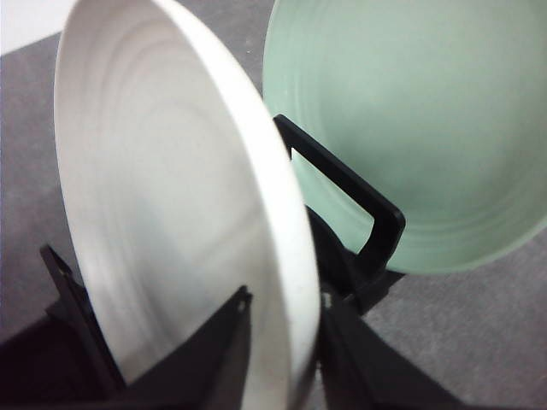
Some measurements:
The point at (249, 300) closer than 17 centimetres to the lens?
Yes

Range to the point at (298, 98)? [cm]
Roughly 28.2 centimetres

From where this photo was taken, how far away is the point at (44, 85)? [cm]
Roughly 40.3 centimetres

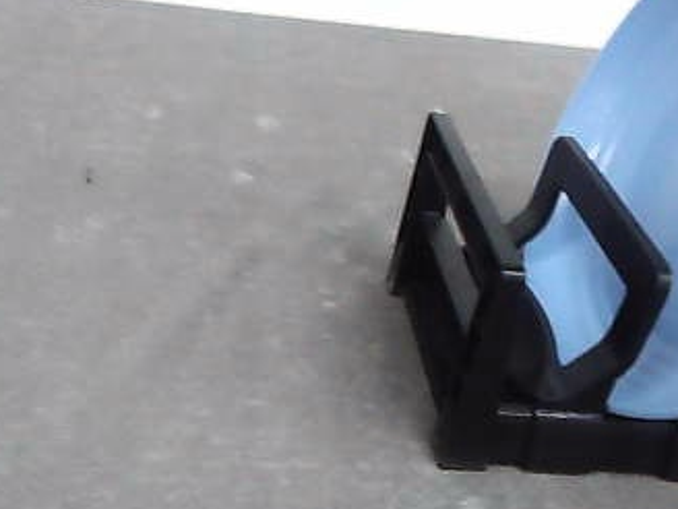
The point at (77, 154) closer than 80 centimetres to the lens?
Yes

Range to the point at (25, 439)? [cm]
Roughly 29.6 centimetres

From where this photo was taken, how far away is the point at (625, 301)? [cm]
Roughly 31.8 centimetres

